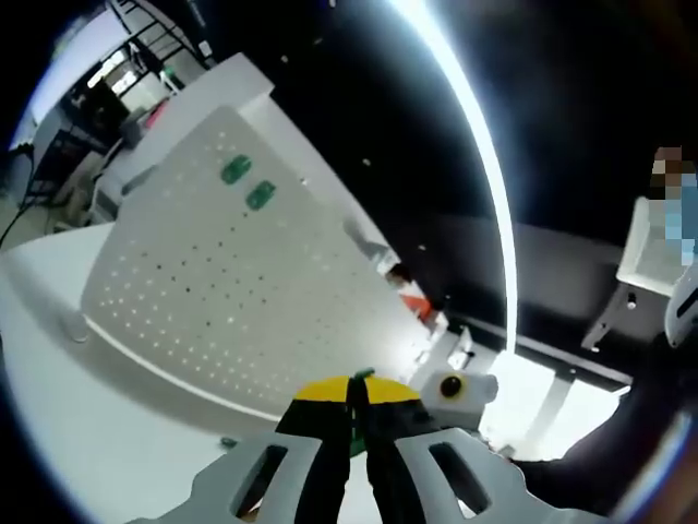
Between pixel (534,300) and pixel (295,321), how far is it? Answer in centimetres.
I'd say 382.5 cm.
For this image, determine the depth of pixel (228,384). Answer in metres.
It's roughly 0.311 m from the lens.
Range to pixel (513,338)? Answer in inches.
That's 143.2 in.
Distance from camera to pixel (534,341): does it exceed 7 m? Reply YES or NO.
NO.
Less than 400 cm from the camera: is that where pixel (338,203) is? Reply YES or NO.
YES.
